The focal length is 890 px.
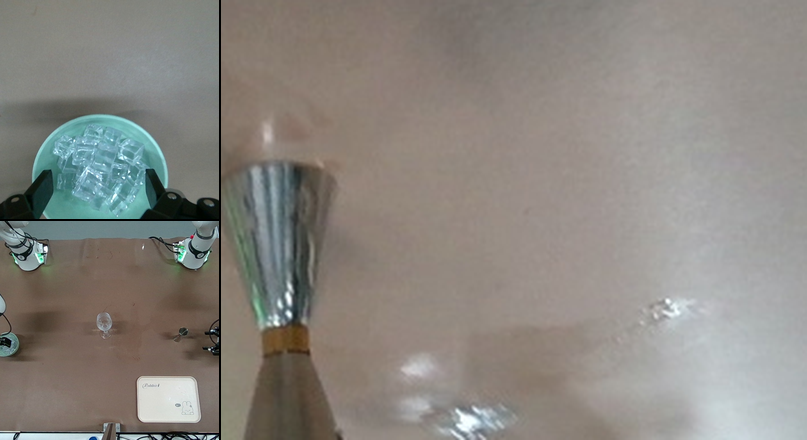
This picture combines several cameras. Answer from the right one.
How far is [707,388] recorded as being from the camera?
2.171 ft

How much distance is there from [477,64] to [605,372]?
369 millimetres

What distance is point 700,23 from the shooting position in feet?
0.785

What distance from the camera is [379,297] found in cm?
38.5

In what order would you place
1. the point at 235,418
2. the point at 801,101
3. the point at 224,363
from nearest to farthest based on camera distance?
the point at 801,101
the point at 224,363
the point at 235,418

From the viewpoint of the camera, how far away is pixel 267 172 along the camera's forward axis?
0.264m

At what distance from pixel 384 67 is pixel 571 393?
0.421m

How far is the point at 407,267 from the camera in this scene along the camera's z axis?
358mm

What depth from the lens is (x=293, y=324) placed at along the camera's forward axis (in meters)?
0.263

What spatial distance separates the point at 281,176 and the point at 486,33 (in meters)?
0.084

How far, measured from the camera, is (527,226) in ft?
1.121

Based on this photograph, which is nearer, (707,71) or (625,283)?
(707,71)

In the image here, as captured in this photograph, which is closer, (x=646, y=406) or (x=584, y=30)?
(x=584, y=30)

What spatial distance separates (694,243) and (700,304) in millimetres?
90

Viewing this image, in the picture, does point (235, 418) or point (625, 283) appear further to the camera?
point (235, 418)

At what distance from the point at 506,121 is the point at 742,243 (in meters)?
0.167

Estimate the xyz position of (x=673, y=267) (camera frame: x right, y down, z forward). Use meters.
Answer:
(0.070, 0.021, 0.414)

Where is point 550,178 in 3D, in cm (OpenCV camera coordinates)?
(1.2, -1.4, 30.8)

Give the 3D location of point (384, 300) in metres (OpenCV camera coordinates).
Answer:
(-0.058, 0.035, 0.387)

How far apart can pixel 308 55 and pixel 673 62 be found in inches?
4.03

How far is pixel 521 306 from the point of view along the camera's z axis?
427 mm

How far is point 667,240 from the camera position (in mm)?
379

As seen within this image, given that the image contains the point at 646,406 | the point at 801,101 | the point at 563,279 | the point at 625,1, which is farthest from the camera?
the point at 646,406
